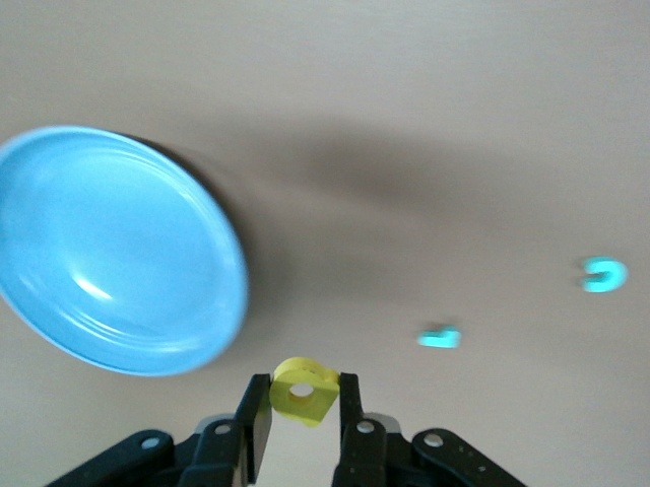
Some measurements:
> What's the camera's distance to the blue plate @ column 113, row 255? Tell me briefly.
Estimated at 11.8 in.
> Between the blue plate @ column 113, row 255 and the spot at pixel column 184, row 170, what's the distance? Answer in a sentence.
I'd say 4.2 in.
> Is the spot at pixel column 184, row 170 less than 5 in away from where the picture was taken?
nope
> Which has the larger depth value, the spot at pixel column 577, row 316 or the spot at pixel column 468, row 410? Tell me briefly.
The spot at pixel column 468, row 410, I'd say.
> Estimate how far from the lens the spot at pixel column 595, row 375 is. Tell me briefly.
Approximately 12.1 in.
> Distance of the spot at pixel column 468, row 410 relative to the spot at pixel column 595, row 375? Tell me briefly.
About 4.0 in apart.
